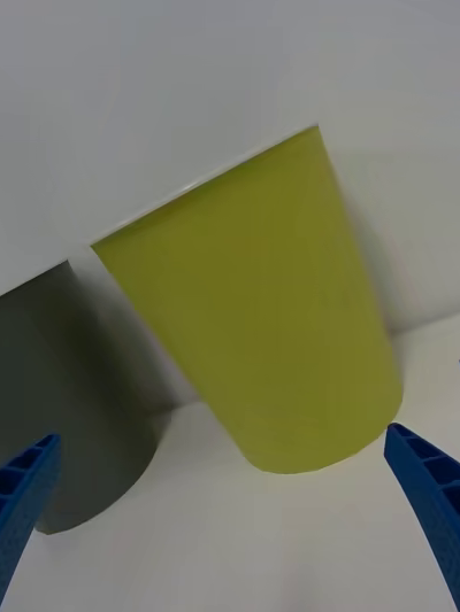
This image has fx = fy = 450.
Operator: Tell me the distance from the viewpoint to the spot at pixel (79, 29). Reply in plain English.
Robot: Measured from the camera, the spot at pixel (79, 29) is 417mm away.
Operator: How far off is the spot at pixel (458, 18) from whoever took this picture? Reply in plain English.
Robot: Relative to the camera, the spot at pixel (458, 18) sits at a depth of 367mm.
Operator: Which is farther from the spot the photo was taken from, the spot at pixel (144, 82) or the spot at pixel (439, 606)? Reply in plain English.
Robot: Looking at the spot at pixel (144, 82) and the spot at pixel (439, 606), the one further back is the spot at pixel (144, 82).
Operator: Depth check: is the spot at pixel (198, 304) in front of the spot at pixel (97, 123) from the camera's point of view? Write 1 for yes and 0 for no.
Robot: 1
Operator: What's the distance between the spot at pixel (458, 18) and the spot at pixel (79, 29)? Reply in plain English.
Robot: Straight-line distance, the spot at pixel (458, 18) to the spot at pixel (79, 29): 330mm.
